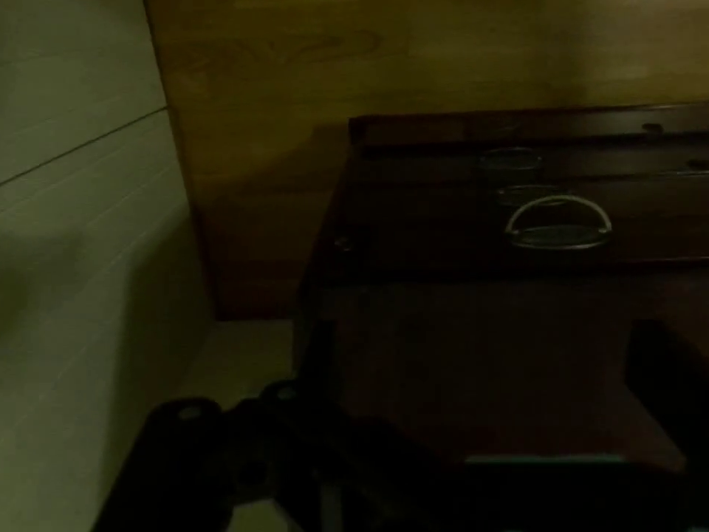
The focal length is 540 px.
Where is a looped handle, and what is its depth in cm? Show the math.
Position in the image: (547, 237)
Edges: (507, 222), (611, 222)
Apparent size = 611 - 507 = 104 px
True size ≈ 10.4 cm
Depth = focal length · true size / apparent size = 540 · 10.4 / 104 = 54.0 cm
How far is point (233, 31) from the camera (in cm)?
113.3
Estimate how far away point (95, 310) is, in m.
0.884
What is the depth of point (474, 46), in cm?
112.5
